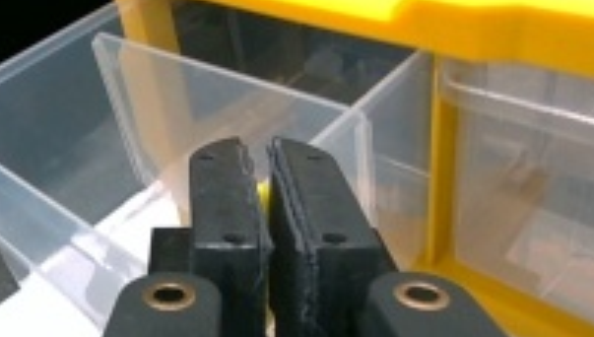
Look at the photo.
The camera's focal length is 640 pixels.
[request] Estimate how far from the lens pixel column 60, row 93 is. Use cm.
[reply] 22.1 centimetres
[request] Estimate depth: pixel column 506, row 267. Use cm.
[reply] 20.7 centimetres
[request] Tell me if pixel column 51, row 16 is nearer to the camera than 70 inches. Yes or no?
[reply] yes
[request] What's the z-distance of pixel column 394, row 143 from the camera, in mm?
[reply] 178 millimetres
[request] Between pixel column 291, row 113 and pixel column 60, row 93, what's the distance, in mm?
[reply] 94 millimetres
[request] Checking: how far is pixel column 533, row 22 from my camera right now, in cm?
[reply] 14.9 centimetres
